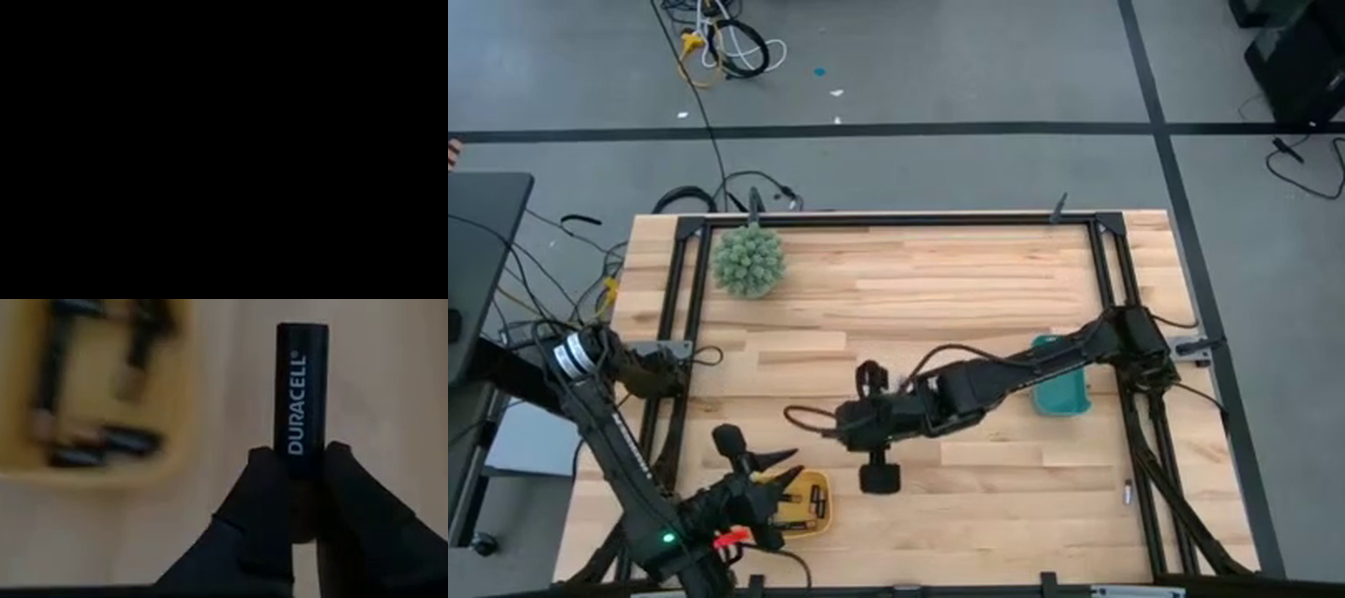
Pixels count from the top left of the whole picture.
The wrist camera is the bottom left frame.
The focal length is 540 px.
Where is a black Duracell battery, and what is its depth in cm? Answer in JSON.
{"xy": [301, 395], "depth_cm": 9.8}
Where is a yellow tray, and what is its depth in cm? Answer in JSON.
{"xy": [88, 347], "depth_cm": 30.8}
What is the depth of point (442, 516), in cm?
27.2
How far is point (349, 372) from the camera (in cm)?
30.5
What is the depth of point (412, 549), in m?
0.065
